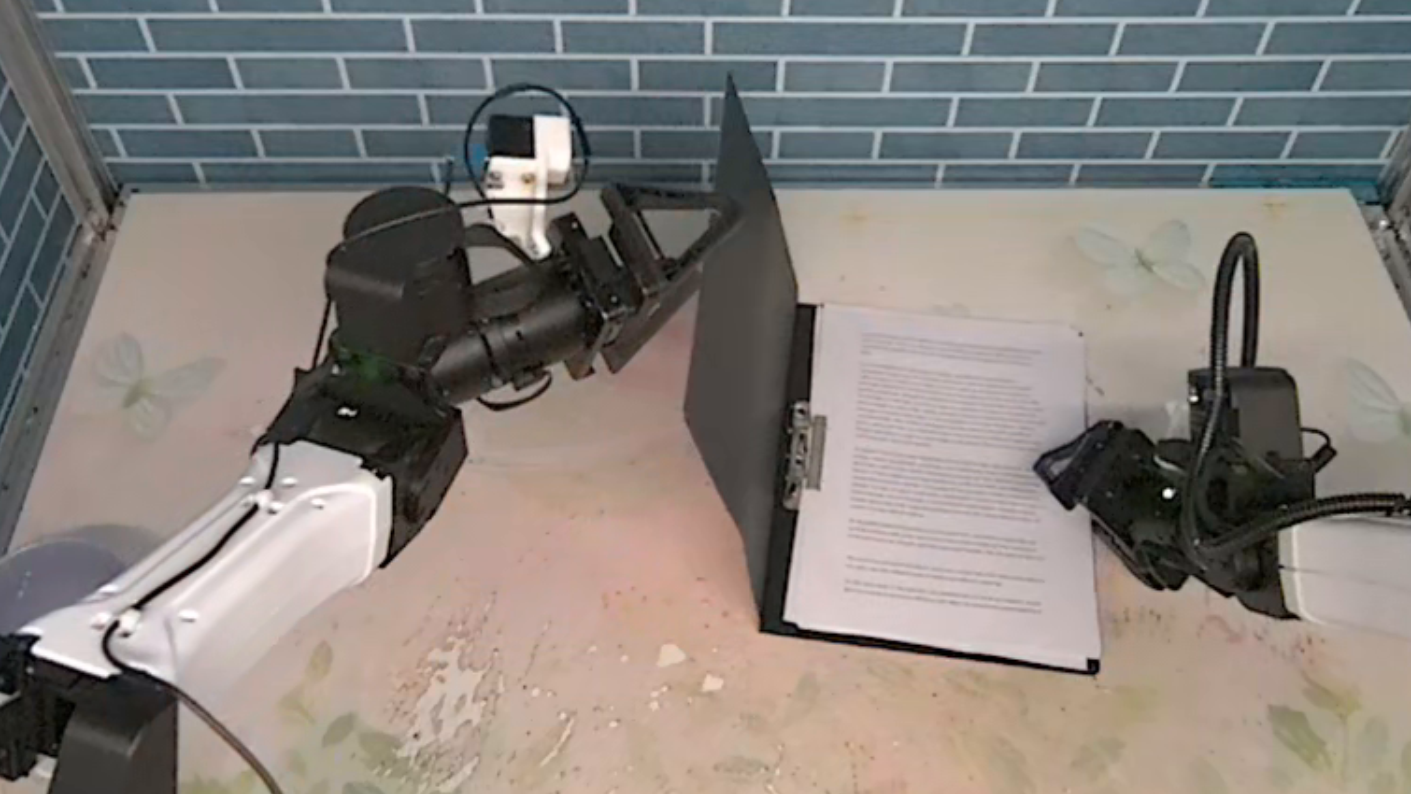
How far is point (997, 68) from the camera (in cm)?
116.7
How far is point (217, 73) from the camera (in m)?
1.186
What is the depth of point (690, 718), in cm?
92.5
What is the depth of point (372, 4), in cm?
112.5
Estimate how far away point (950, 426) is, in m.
1.077
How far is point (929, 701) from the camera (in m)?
0.935
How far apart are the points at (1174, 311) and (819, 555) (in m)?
0.408
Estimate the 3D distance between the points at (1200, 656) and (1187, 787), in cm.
9.8
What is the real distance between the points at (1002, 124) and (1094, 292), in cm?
17.1
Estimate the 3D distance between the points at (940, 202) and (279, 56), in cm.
60.5
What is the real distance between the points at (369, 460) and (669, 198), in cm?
21.1
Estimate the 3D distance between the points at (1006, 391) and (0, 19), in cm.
86.2
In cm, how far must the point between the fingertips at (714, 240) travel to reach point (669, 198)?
7.1
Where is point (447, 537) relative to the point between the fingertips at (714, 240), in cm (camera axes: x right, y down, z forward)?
-13.4, 15.4, -11.1
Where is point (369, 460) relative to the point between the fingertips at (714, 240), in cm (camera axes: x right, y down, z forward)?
-16.1, 11.1, -16.1
